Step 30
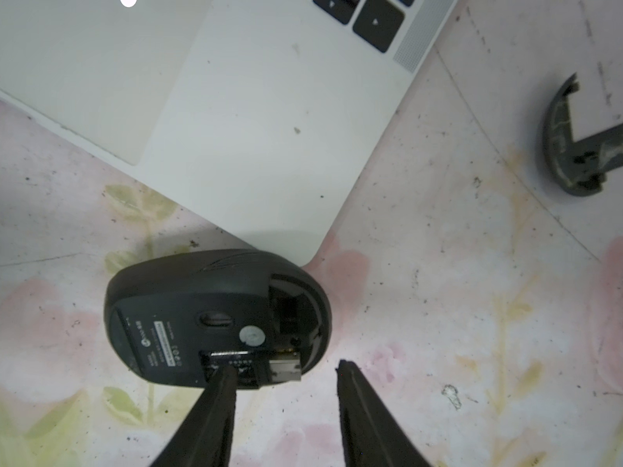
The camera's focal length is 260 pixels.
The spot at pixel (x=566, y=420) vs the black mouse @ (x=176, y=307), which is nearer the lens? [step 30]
black mouse @ (x=176, y=307)
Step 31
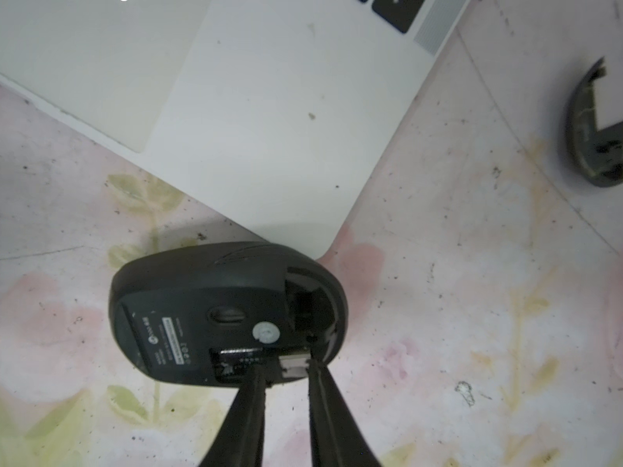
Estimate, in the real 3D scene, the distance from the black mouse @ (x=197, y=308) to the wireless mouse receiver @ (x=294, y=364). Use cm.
4.3
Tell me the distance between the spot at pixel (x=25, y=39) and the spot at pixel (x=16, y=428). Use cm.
17.1
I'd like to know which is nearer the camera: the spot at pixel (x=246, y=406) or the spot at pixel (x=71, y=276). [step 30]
spot at pixel (x=71, y=276)
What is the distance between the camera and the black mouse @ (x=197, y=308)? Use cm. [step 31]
9.0
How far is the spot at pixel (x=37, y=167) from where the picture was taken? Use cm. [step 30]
10.4
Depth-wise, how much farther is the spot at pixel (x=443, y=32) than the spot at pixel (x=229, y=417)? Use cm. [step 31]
3.9
